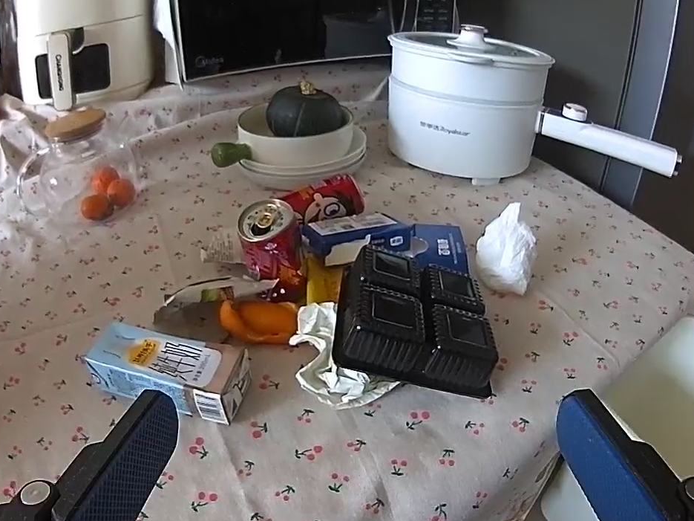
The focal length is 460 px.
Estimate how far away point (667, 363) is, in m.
0.49
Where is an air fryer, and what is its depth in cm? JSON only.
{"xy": [84, 15], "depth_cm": 49.8}
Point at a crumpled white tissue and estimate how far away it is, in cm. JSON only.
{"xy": [507, 249], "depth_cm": 39.0}
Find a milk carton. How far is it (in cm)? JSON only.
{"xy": [169, 371], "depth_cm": 28.2}
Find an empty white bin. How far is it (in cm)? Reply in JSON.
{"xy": [692, 431], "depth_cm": 46.6}
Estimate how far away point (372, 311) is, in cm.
28.9
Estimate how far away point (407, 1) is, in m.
0.64
